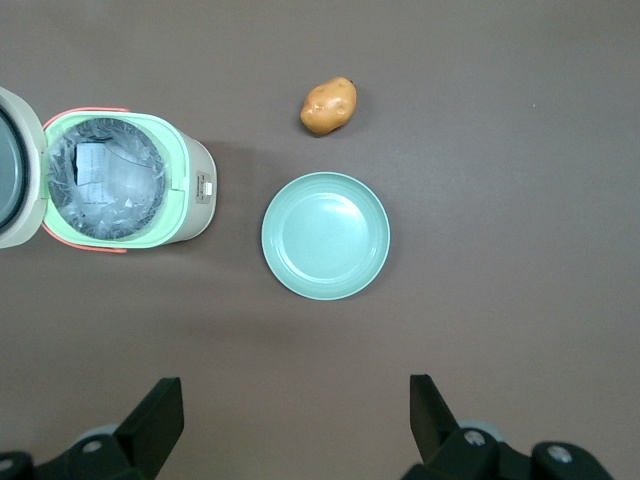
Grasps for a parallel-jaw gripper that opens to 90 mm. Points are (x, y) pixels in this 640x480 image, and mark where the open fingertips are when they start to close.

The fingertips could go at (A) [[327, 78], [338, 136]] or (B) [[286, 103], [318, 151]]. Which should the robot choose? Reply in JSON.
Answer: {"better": "A", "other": "slips"}

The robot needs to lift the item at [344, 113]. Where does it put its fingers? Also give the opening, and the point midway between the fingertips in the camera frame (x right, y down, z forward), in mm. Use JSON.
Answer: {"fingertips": [[316, 83], [341, 134]], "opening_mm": 86, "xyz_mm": [7, -200, 582]}

